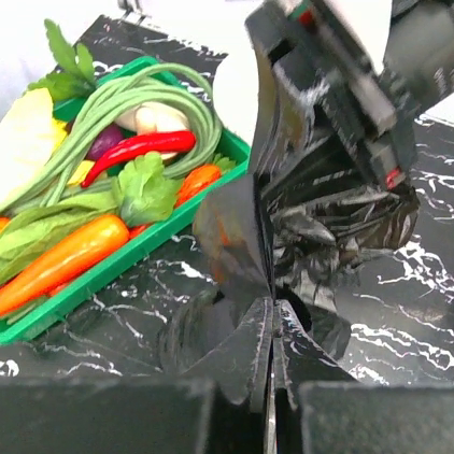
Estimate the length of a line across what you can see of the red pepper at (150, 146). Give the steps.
True size ≈ 13.8 cm
Edges: (91, 168), (192, 132)
Size in the image = √((192 - 91)² + (168 - 132)²) = 107 px
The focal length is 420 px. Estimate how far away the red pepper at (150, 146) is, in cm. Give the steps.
Depth = focal length · true size / size in the image = 420 · 13.8 / 107 = 54.2 cm
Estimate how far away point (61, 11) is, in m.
0.640
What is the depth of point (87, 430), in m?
0.035
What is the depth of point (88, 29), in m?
0.706
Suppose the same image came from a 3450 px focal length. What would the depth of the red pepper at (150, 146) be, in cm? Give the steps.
Depth = focal length · true size / size in the image = 3450 · 13.8 / 107 = 445.0 cm
